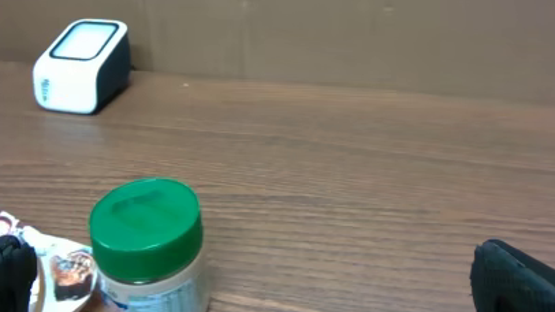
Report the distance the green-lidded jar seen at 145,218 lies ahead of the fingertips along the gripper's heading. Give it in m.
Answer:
0.135
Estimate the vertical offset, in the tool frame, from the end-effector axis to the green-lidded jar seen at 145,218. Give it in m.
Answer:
0.101 down
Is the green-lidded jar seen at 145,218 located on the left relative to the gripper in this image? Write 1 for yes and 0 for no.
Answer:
1
